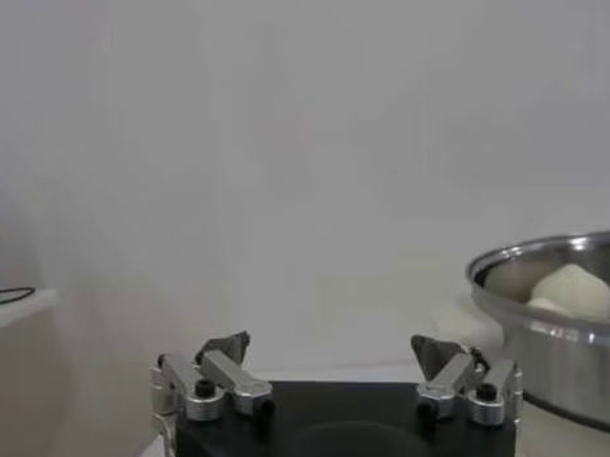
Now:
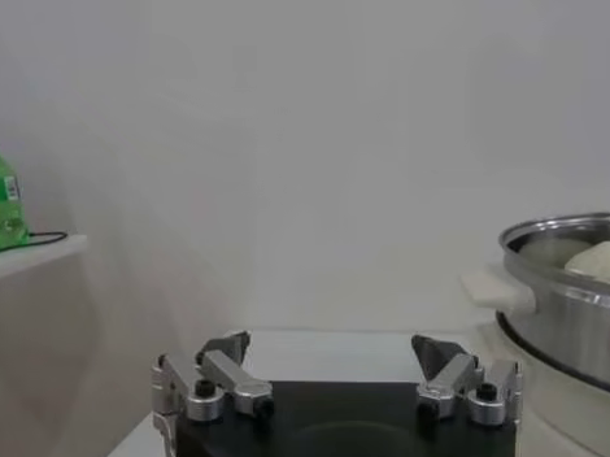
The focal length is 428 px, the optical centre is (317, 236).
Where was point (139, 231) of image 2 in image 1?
[111, 280]
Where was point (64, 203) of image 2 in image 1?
[31, 256]
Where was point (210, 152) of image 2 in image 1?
[180, 196]
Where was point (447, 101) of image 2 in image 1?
[409, 134]
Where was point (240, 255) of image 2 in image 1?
[216, 297]
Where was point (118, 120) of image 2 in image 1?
[84, 169]
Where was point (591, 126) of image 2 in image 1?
[547, 150]
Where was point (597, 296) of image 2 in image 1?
[561, 329]
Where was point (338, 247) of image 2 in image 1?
[313, 283]
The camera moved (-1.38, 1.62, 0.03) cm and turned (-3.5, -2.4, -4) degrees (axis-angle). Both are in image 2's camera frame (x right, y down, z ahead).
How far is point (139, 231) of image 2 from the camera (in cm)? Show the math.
Same point in image 1: (111, 280)
Lens distortion: small
Corrected for the turn = (111, 280) rotated by (3.5, 2.4, 4) degrees = (132, 240)
Parallax in y = 240 - 231 = 9 px, too small to triangulate
Estimated depth ≈ 78.6 cm
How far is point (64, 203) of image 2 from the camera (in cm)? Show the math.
Same point in image 1: (31, 256)
Lens distortion: small
Corrected for the turn = (31, 256) rotated by (3.5, 2.4, 4) degrees = (56, 211)
Parallax in x = 56 - 64 = -8 px, too small to triangulate
Estimated depth ≈ 80.9 cm
